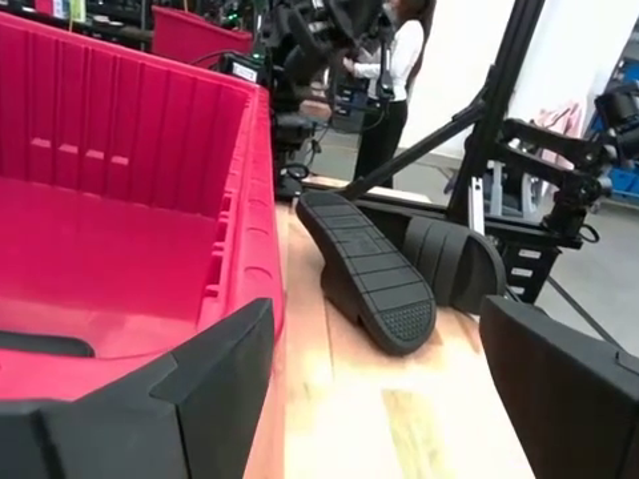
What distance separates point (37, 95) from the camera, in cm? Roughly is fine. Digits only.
56
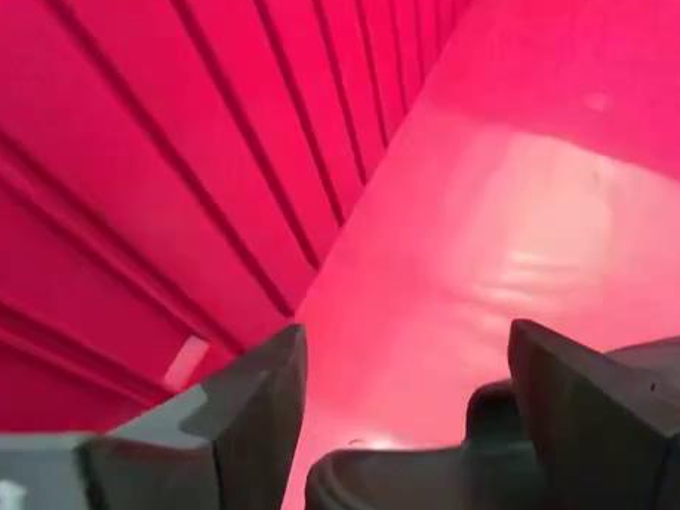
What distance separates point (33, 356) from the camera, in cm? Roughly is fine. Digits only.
14
